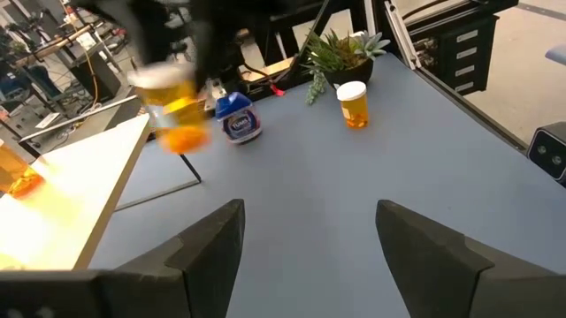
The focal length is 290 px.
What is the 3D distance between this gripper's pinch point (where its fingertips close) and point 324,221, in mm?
260

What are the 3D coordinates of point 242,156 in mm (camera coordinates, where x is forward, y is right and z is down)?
(518, -77, -9)

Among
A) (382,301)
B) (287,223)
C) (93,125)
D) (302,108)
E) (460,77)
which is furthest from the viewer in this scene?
(93,125)

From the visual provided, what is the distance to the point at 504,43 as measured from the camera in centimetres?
175.3

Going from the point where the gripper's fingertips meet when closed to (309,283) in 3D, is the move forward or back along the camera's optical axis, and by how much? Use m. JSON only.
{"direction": "forward", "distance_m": 0.197}

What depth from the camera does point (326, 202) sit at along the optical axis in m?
0.381

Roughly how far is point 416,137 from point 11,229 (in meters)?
0.509

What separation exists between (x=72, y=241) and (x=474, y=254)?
1.004 ft

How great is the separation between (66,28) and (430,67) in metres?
4.152

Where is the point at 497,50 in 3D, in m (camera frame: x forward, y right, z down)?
(1.723, 1.289, -0.676)

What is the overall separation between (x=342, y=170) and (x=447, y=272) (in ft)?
1.150

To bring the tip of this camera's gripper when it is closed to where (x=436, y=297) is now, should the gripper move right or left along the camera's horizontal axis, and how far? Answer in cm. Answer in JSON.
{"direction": "right", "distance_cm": 2.8}

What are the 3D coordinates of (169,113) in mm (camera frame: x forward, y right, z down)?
(220, -90, -37)

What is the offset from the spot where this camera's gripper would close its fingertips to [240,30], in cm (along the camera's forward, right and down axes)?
(13.3, -4.8, -13.1)

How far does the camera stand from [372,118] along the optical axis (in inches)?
18.89

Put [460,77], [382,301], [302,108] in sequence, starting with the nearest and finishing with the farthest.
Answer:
[382,301], [302,108], [460,77]

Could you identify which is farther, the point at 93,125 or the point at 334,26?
the point at 93,125

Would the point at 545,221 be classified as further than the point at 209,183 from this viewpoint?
No

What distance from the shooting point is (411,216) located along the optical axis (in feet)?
0.288

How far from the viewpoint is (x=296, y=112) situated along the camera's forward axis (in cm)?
57.0

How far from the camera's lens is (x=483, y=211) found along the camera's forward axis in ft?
0.994

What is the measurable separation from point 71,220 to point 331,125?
385 millimetres

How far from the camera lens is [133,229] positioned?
46.9cm

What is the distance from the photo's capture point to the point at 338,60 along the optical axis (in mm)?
516

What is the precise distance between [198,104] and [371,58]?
389 millimetres

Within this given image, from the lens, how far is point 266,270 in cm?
33.5

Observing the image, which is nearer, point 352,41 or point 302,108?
point 352,41
